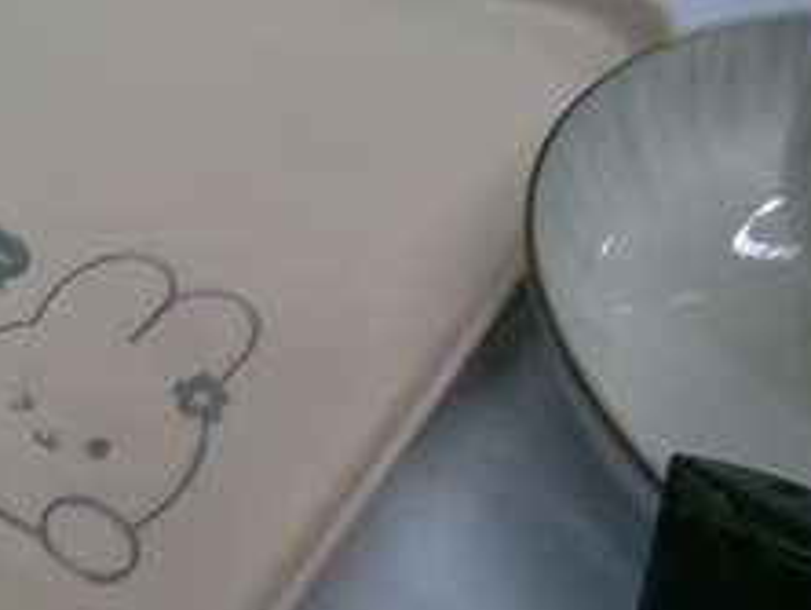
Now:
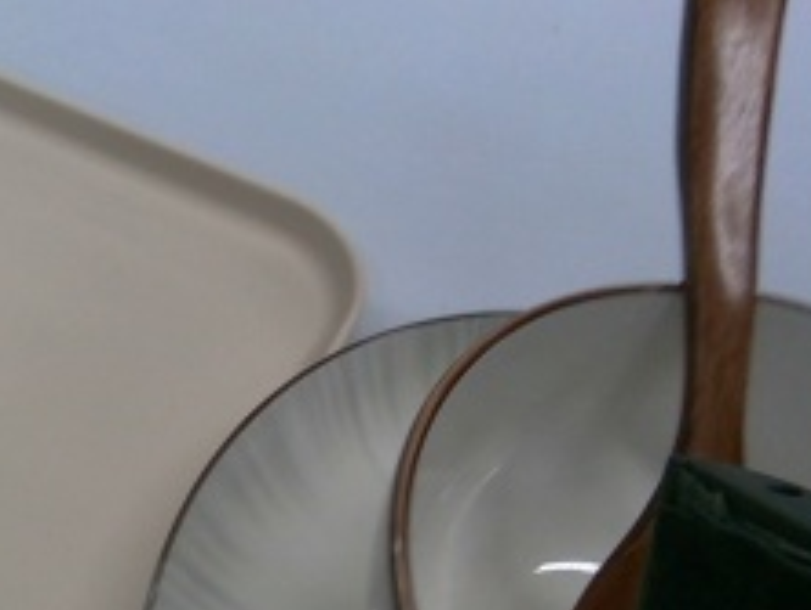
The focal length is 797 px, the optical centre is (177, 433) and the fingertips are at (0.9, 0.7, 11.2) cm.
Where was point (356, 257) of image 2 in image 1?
[664, 14]
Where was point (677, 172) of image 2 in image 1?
out of view
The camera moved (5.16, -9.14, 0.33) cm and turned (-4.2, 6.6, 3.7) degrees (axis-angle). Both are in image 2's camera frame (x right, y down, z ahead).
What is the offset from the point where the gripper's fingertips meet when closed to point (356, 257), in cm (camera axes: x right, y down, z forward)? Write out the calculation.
Same point in image 1: (664, 14)
Lens distortion: small
Corrected for the turn = (664, 14) rotated by (4.2, -6.6, -3.7) degrees = (534, -63)
Shift in y = -63 - 257 = -320 px
Pixels from centre = -63 - 433 = -496 px
Depth = (focal length * move down - pixels from centre * move ahead) / shift = (797 * (-9.14) - (-496) * 0.33) / (-320) = (-7284.58 - (-163.68)) / (-320) = -7120.9 / (-320) = 22.3 cm
Right of the camera = (x - centre x) * depth / focal length = (356 - 177) * 22.3 / 797 = 5.0 cm
Down from the camera = (y - centre y) * depth / focal length = (257 - 433) * 22.3 / 797 = -4.9 cm
From the fingertips = (right, down, depth) - fingertips = (5.0, -4.9, 22.3) - (0.9, 0.7, 11.2) = (4.1, -5.6, 11.1) cm
Between the fingers? no
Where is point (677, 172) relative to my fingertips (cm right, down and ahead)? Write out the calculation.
Same point in image 1: out of view, so can't triangulate
Estimated depth: about 13.9 cm
Right of the camera = (x - centre x) * depth / focal length = (677 - 177) * 13.9 / 797 = 8.7 cm
Down from the camera = (y - centre y) * depth / focal length = (172 - 433) * 13.9 / 797 = -4.6 cm
From the fingertips = (right, down, depth) - fingertips = (8.7, -4.6, 13.9) - (0.9, 0.7, 11.2) = (7.8, -5.3, 2.7) cm
Between the fingers? no
